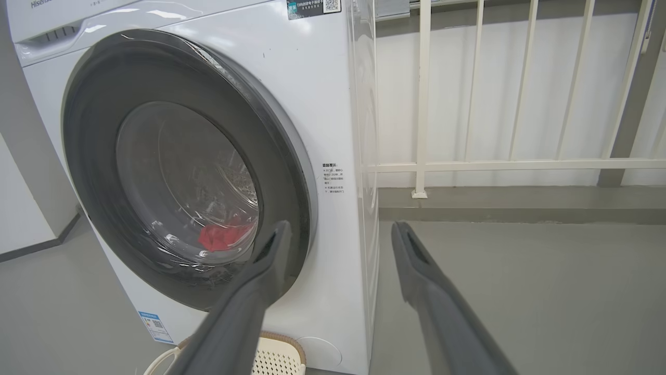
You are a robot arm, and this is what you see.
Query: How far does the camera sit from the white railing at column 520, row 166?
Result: I'd say 1.164 m.
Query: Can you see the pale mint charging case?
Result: No.
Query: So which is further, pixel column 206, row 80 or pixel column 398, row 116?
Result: It would be pixel column 398, row 116.
